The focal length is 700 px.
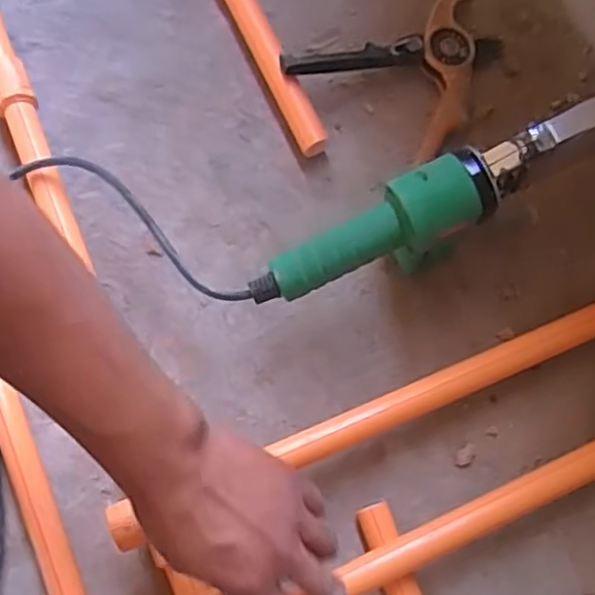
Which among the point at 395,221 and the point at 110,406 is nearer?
the point at 110,406

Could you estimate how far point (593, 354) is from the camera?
58.5 centimetres

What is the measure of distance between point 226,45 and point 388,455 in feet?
1.29

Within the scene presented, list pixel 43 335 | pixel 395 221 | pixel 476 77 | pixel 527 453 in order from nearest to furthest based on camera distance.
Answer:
pixel 43 335 < pixel 395 221 < pixel 527 453 < pixel 476 77

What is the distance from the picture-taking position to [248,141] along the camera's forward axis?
63.3cm

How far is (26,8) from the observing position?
2.184 feet

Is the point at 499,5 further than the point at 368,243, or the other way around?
the point at 499,5

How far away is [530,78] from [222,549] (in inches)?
19.49

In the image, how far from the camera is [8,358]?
0.33 metres

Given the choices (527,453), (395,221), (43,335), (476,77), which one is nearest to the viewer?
(43,335)

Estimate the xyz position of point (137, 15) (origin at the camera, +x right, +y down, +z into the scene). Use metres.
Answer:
(-0.148, -0.259, 0.663)

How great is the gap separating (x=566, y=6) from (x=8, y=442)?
61.9cm

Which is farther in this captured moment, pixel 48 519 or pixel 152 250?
pixel 152 250

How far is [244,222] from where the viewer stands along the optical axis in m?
0.61

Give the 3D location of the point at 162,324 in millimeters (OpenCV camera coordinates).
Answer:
(-114, 23, 591)

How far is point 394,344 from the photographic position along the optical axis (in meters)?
0.59

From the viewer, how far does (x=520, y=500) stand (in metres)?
0.51

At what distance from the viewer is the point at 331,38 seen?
65.7cm

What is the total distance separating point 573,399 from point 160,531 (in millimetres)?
362

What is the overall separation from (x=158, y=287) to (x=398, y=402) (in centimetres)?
22.4

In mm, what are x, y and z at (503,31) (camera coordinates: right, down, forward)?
(189, -243, 660)

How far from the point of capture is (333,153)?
2.095ft

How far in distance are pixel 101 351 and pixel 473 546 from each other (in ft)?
1.16
